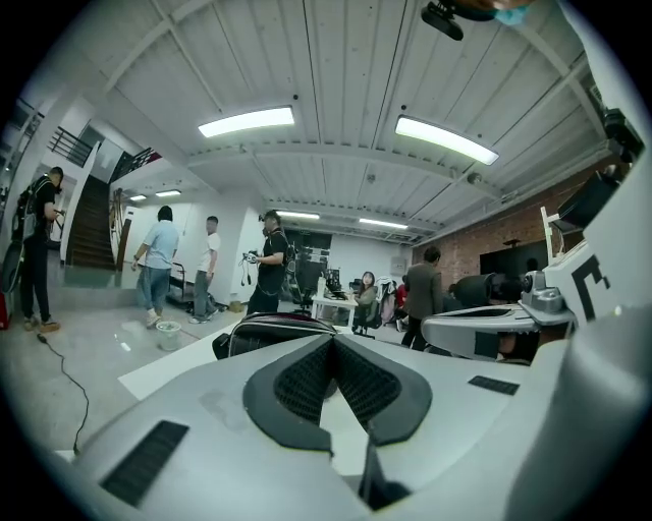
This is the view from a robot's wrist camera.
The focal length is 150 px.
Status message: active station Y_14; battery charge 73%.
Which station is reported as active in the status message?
The active station is reported as Y_14.
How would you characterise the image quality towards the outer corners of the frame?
The corners fade to black because of the circular wide-angle lens view.
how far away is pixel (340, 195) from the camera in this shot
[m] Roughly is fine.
I'd estimate 3.2 m.
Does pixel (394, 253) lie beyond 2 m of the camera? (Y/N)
Y.
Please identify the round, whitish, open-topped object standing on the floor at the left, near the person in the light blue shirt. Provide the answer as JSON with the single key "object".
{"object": "bucket"}
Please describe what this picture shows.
The picture is a fisheye view over a pale gripper with dark textured fingers, looking into an indoor workspace where several people are standing and one is seated near a desk.
